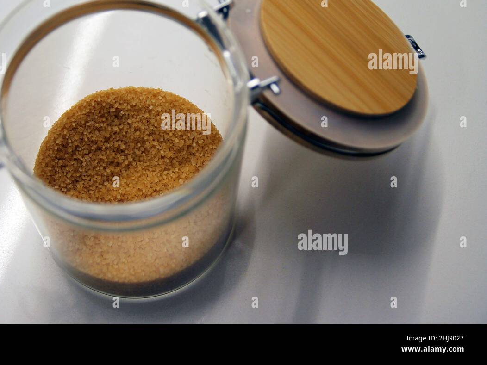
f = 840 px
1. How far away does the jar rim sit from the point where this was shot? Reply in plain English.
The camera is 298 mm from the jar rim.
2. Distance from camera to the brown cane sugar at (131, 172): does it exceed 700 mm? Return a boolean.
false
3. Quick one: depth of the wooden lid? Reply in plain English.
347 mm or so.
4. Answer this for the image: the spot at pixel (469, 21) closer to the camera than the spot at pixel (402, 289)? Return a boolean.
false
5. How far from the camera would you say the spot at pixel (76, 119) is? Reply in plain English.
Roughly 371 mm.
